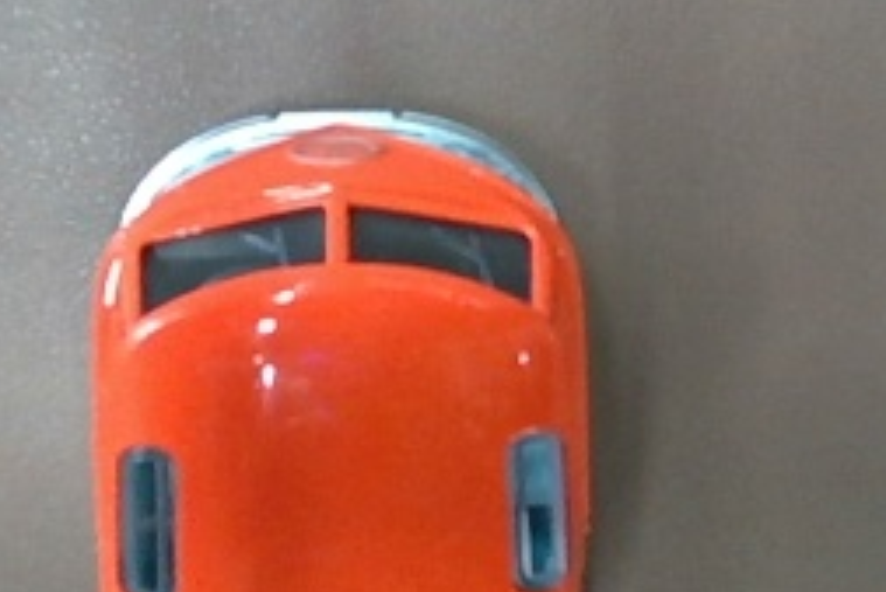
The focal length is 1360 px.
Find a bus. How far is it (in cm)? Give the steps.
Pixel: (337, 292)
Edges: (103, 584), (579, 584)
Span in pixels = 579 - 103 = 476 px
True span ~ 4.2 cm
Distance = focal length * true span / span in pixels = 1360 * 4.2 / 476 = 12.0 cm
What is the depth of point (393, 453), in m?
0.114
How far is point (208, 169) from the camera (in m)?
0.126
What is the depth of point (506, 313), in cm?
11.7
